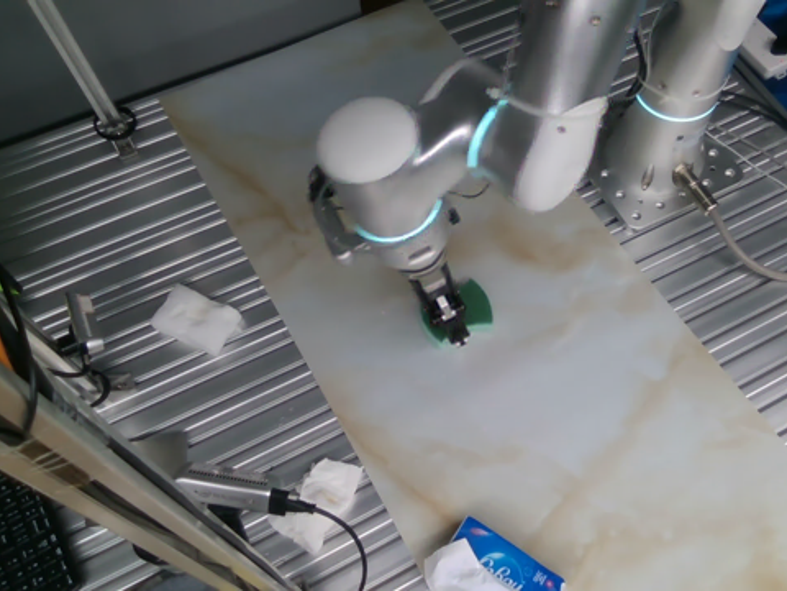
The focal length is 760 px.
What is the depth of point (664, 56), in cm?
100.2
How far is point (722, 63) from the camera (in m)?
0.990
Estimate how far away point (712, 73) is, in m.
1.001
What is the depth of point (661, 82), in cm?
103.3
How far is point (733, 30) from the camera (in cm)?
92.6
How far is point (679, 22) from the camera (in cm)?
95.5
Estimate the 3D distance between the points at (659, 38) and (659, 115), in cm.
11.7
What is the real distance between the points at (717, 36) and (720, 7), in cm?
5.3
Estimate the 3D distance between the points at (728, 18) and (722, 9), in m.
0.017
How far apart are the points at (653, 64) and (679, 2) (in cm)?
10.8
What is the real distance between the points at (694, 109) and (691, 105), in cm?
1.0
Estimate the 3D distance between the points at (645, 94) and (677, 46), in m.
0.105
